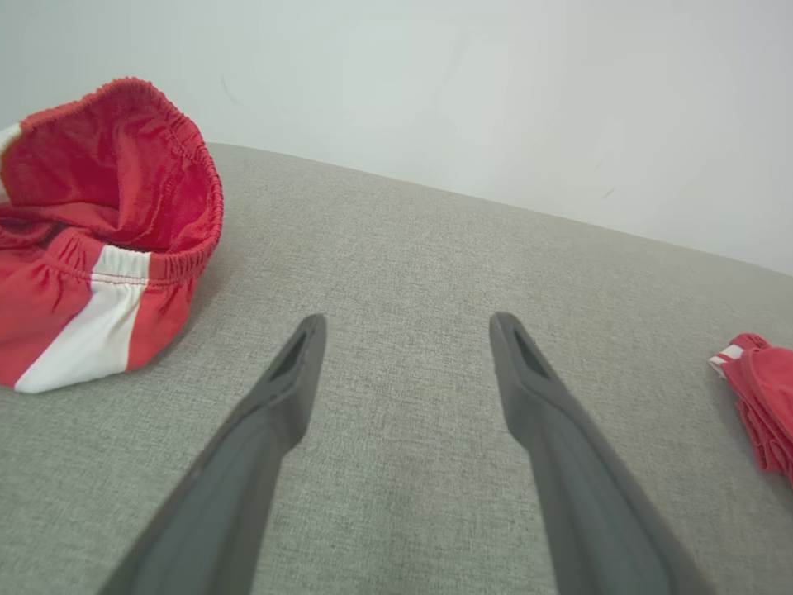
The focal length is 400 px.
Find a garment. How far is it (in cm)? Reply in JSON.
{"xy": [81, 201], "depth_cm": 21.7}
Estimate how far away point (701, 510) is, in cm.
18.9
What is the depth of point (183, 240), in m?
0.222
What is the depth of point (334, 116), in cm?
57.6
